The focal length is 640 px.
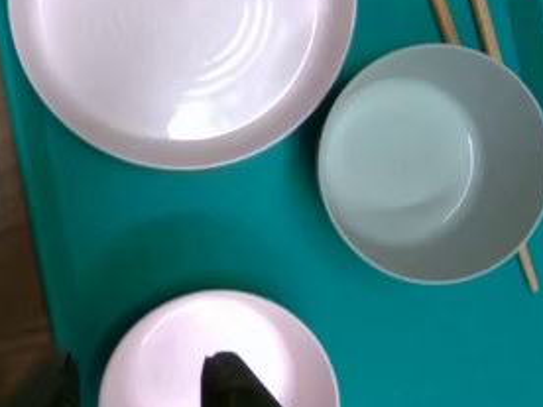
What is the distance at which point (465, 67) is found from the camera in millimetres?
349

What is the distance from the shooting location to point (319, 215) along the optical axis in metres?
0.38

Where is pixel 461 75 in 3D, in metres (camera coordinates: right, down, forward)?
(0.097, -0.068, 0.356)

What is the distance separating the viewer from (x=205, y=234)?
365 mm

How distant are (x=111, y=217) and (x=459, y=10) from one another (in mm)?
231

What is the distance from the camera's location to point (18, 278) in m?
0.35

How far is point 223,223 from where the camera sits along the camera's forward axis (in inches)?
14.45

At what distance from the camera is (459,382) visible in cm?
40.3

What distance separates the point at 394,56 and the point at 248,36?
80 millimetres

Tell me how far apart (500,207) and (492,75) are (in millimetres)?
71

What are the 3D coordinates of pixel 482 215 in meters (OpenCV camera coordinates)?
(0.111, 0.005, 0.376)

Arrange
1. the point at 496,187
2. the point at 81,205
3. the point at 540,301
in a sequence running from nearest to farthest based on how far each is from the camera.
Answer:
the point at 81,205 → the point at 496,187 → the point at 540,301

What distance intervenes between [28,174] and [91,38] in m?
0.08

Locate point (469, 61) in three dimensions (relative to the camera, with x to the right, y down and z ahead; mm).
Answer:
(98, -72, 344)

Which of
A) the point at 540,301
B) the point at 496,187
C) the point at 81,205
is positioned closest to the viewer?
the point at 81,205

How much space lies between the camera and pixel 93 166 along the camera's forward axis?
348mm

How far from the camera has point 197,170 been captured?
0.36m

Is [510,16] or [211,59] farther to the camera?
[510,16]

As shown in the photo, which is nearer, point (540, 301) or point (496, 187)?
point (496, 187)

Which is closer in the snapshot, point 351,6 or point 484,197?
point 351,6

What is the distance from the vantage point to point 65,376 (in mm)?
83

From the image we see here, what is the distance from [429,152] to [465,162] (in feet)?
0.07

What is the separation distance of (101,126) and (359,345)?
19.2cm
